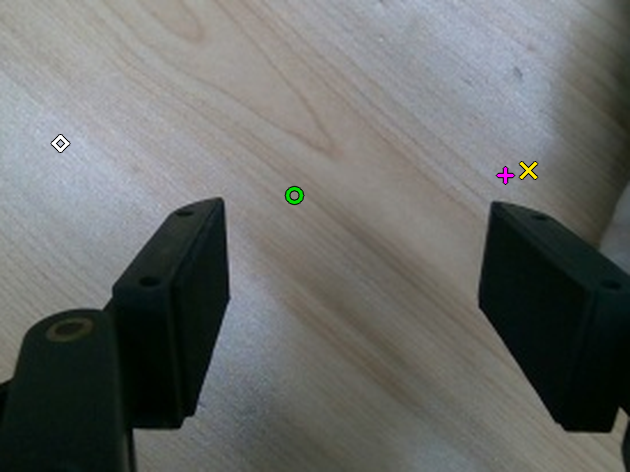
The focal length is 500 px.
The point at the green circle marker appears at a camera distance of 14 centimeters.
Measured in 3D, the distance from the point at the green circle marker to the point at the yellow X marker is 6 centimeters.
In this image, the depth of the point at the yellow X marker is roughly 13 centimeters.
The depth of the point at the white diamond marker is 14 centimeters.
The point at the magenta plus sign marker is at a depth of 13 centimeters.
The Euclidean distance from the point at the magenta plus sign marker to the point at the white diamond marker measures 12 centimeters.
